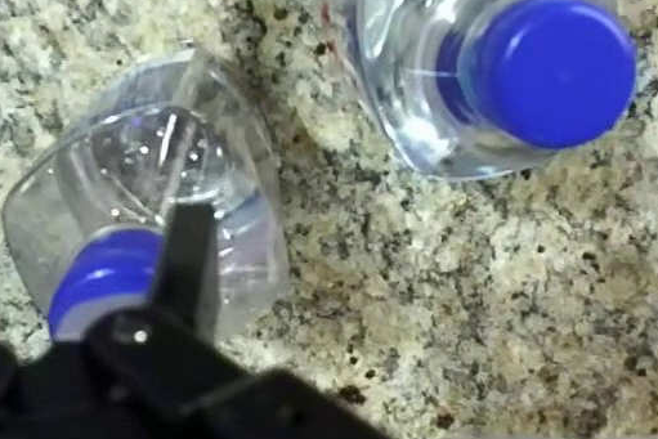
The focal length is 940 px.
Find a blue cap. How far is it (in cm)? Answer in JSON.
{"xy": [550, 67], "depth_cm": 18.6}
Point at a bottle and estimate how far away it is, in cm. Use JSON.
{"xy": [482, 44], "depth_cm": 19.4}
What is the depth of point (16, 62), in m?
0.353
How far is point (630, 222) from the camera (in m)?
0.382
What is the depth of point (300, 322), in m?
0.383
